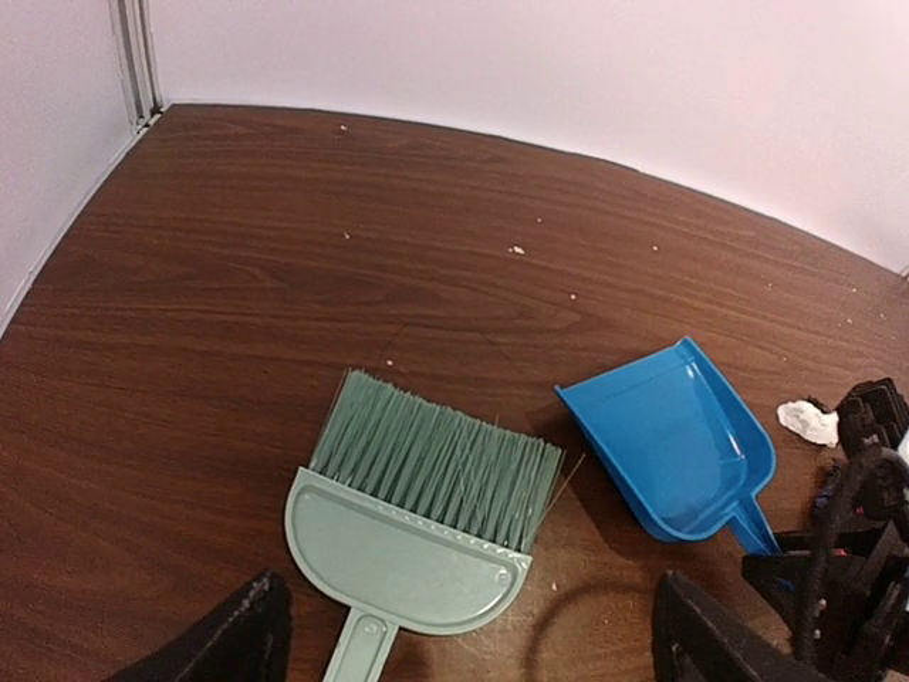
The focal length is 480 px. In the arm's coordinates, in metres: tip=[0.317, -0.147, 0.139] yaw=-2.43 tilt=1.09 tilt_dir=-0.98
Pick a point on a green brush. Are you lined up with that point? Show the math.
Green brush: pixel (418, 503)
Where the gripper would land if it went straight down: (407, 635)
Offset right in the picture ≈ 0.001 m
Offset up in the picture ≈ 0.064 m
Picture right, in the arm's axes = (cos(yaw), sin(yaw)) = (cos(-2.43), sin(-2.43)) = (-0.757, -0.653)
Picture up, in the arm's axes = (-sin(yaw), cos(yaw)) = (0.653, -0.757)
Move = offset right × picture right + offset up × picture up = 0.001 × (-0.757, -0.653) + 0.064 × (0.653, -0.757) = (0.041, -0.049) m
Goal = tip + move = (0.317, -0.147) + (0.041, -0.049) = (0.358, -0.196) m
Length of the move = √(0.041² + (-0.049)²) = 0.064 m
Lined up (within 0.02 m)? 0.064 ≥ 0.02, so no
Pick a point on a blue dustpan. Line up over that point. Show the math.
Blue dustpan: pixel (689, 458)
Where the gripper would land if it went straight down: (407, 635)
Offset right in the picture ≈ 0.161 m
Offset up in the picture ≈ 0.096 m
Picture right, in the arm's axes = (cos(yaw), sin(yaw)) = (cos(-2.43), sin(-2.43)) = (-0.757, -0.653)
Picture up, in the arm's axes = (-sin(yaw), cos(yaw)) = (0.653, -0.757)
Move = offset right × picture right + offset up × picture up = 0.161 × (-0.757, -0.653) + 0.096 × (0.653, -0.757) = (-0.059, -0.178) m
Goal = tip + move = (0.317, -0.147) + (-0.059, -0.178) = (0.258, -0.325) m
Length of the move = √((-0.059)² + (-0.178)²) = 0.188 m
Lined up already (within 0.02 m)? 0.188 ≥ 0.02, so no
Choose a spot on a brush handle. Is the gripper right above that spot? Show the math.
Brush handle: pixel (367, 635)
Where the gripper would land if it went straight down: (407, 635)
Offset right in the picture ≈ -0.019 m
Offset up in the picture ≈ -0.002 m
Picture right, in the arm's axes = (cos(yaw), sin(yaw)) = (cos(-2.43), sin(-2.43)) = (-0.757, -0.653)
Picture up, in the arm's axes = (-sin(yaw), cos(yaw)) = (0.653, -0.757)
Move = offset right × picture right + offset up × picture up = -0.019 × (-0.757, -0.653) + (-0.002) × (0.653, -0.757) = (0.013, 0.014) m
Goal = tip + move = (0.317, -0.147) + (0.013, 0.014) = (0.330, -0.133) m
Length of the move = √(0.013² + 0.014²) = 0.019 m
Lined up (within 0.02 m)? 0.019 < 0.02, so yes
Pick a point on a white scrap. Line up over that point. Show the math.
White scrap: pixel (800, 415)
Where the gripper would land if it went straight down: (407, 635)
Offset right in the picture ≈ 0.288 m
Offset up in the picture ≈ 0.136 m
Picture right, in the arm's axes = (cos(yaw), sin(yaw)) = (cos(-2.43), sin(-2.43)) = (-0.757, -0.653)
Picture up, in the arm's axes = (-sin(yaw), cos(yaw)) = (0.653, -0.757)
Move = offset right × picture right + offset up × picture up = 0.288 × (-0.757, -0.653) + 0.136 × (0.653, -0.757) = (-0.129, -0.291) m
Goal = tip + move = (0.317, -0.147) + (-0.129, -0.291) = (0.188, -0.438) m
Length of the move = √((-0.129)² + (-0.291)²) = 0.318 m
Lined up already (within 0.02 m)? 0.318 ≥ 0.02, so no
